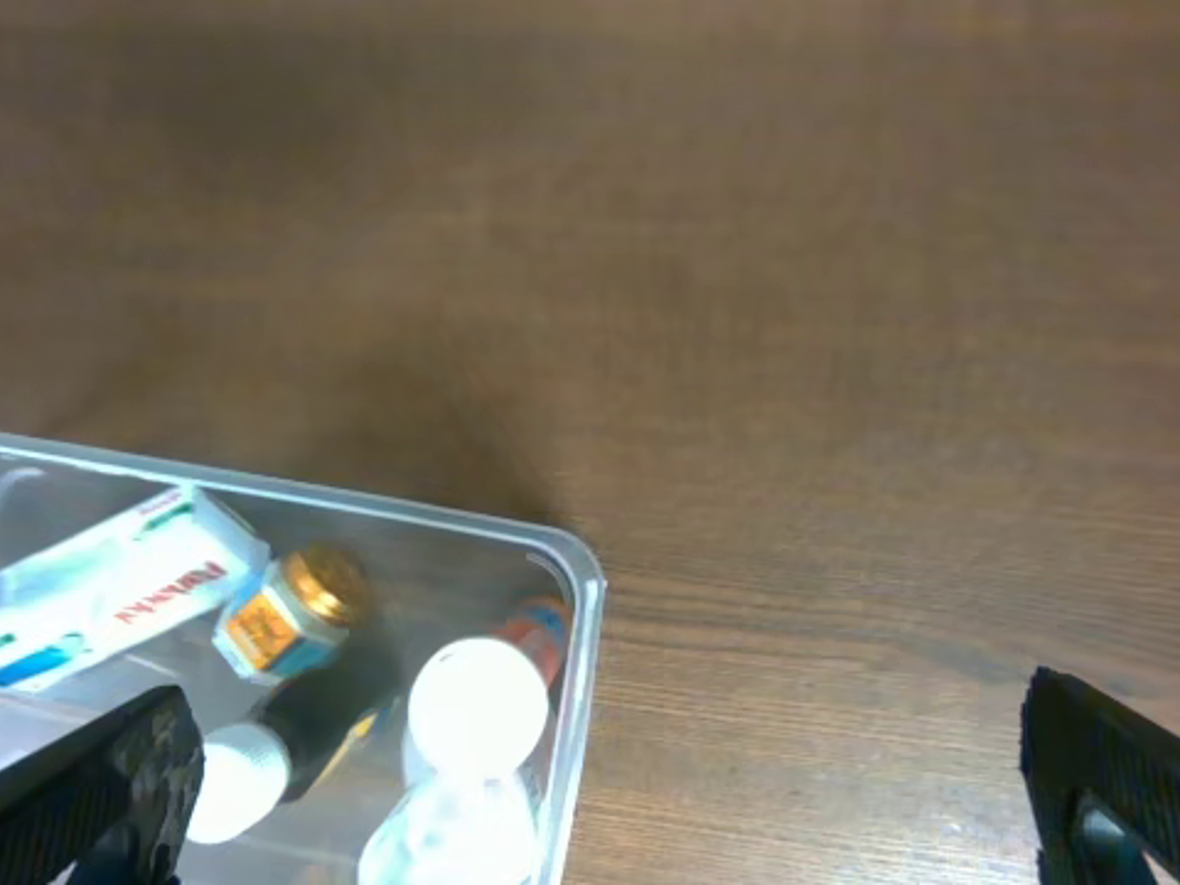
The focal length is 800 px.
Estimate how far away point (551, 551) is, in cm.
34.3
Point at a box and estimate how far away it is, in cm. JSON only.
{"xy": [109, 586], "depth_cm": 31.1}
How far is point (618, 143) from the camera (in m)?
0.356
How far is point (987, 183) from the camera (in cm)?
33.7
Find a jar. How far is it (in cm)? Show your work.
Location: (291, 610)
Edge pixels: (237, 672), (348, 561)
Apparent span = sqrt((348 - 237)^2 + (672 - 561)^2) = 157 px
Physical span: about 6.0 cm
Depth = focal length * physical span / apparent span = 800 * 6.0 / 157 = 30.6 cm
